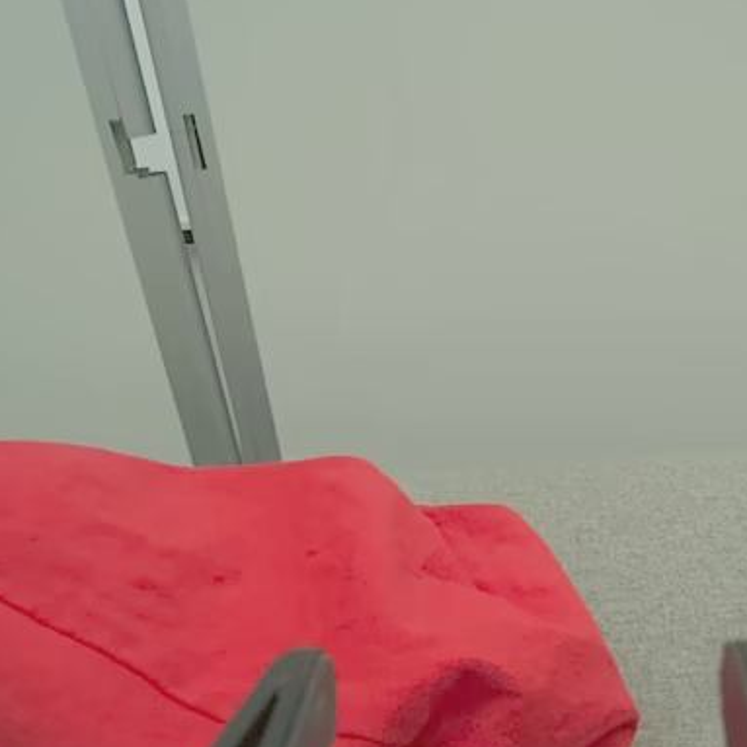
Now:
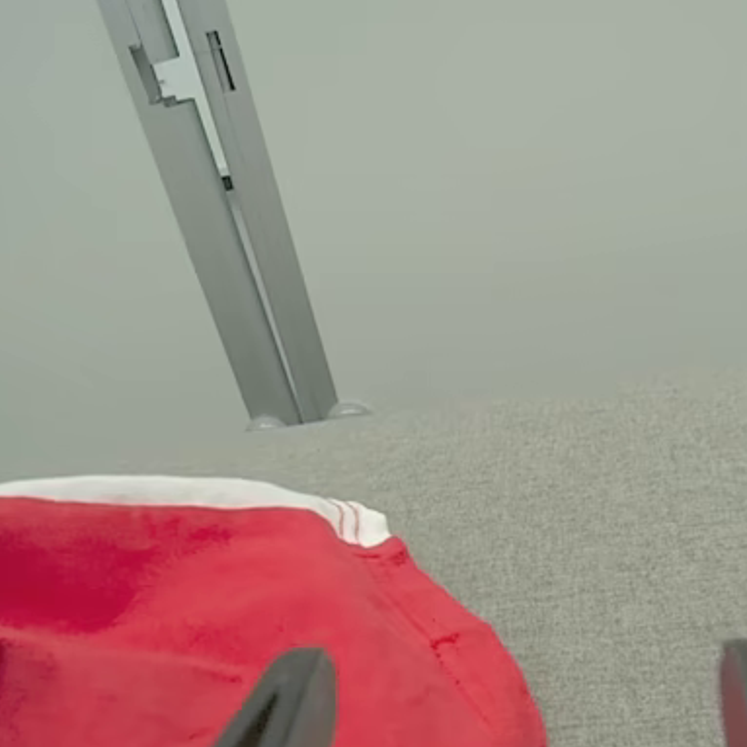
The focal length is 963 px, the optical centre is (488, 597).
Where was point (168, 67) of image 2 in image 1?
[145, 142]
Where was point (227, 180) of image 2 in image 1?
[188, 234]
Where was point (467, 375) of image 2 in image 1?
[406, 444]
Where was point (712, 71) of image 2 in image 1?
[646, 190]
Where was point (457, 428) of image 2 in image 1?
hidden
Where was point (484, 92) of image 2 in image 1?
[439, 190]
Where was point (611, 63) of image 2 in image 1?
[555, 175]
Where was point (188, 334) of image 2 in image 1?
[141, 386]
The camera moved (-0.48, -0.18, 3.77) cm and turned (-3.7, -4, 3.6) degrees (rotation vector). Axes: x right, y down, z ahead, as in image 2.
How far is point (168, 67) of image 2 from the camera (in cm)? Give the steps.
Match in image 1: (145, 142)
Lens distortion: too large to triangulate
Depth by eye: about 61.6 cm
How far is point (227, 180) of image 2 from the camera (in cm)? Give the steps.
Match in image 1: (188, 234)
Lens distortion: small
Corrected for the turn = (188, 234) rotated by (3.7, 4, -3.6) degrees = (229, 187)
Parallax in y = 187 - 180 = 7 px, too small to triangulate
Depth by eye: about 66.1 cm
